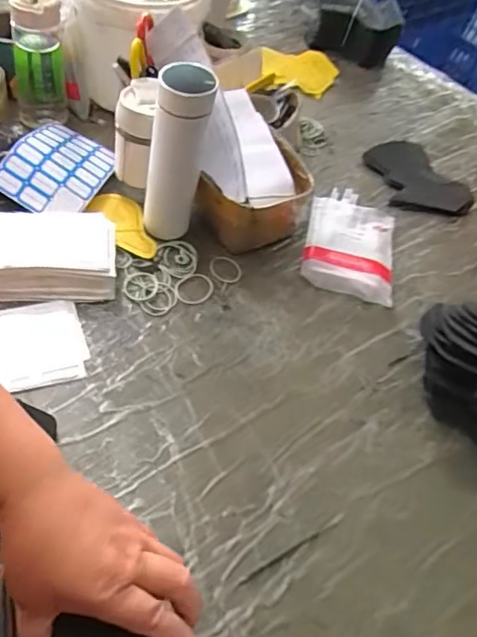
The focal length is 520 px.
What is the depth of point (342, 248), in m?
0.724
